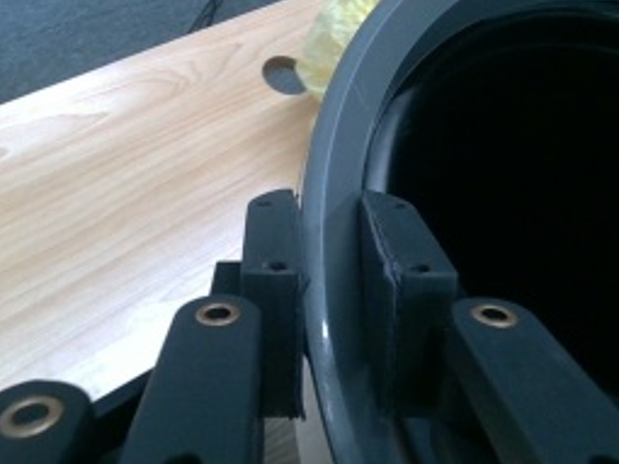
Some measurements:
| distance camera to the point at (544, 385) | 6.2 centimeters. |
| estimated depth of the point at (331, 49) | 40.4 centimeters. |
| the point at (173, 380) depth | 6.3 centimeters. |
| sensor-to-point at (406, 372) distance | 8.4 centimeters. |
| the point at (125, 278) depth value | 38.4 centimeters. |
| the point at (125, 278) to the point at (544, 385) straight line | 36.1 centimeters. |
